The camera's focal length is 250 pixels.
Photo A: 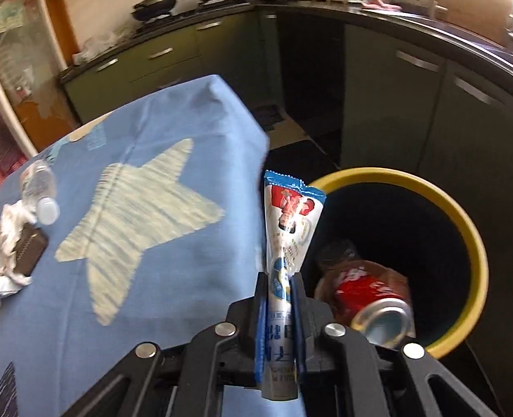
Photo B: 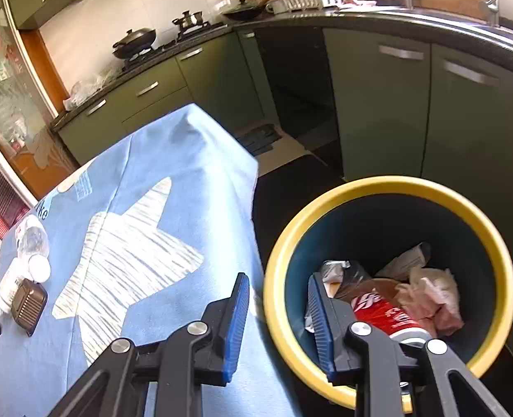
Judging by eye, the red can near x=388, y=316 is 181 millimetres from the camera.
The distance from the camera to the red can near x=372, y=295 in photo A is 209 millimetres.
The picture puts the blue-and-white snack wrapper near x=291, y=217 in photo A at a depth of 134 millimetres.
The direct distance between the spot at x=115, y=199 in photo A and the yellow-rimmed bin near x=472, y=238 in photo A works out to 403 millimetres.
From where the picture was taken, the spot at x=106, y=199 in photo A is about 268 millimetres away.
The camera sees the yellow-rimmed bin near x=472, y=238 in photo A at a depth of 198 millimetres.
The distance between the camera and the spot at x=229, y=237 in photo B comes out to 220 millimetres.
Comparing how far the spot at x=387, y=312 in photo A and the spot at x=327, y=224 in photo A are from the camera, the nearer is the spot at x=387, y=312 in photo A.
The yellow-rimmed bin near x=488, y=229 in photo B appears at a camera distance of 165 millimetres.
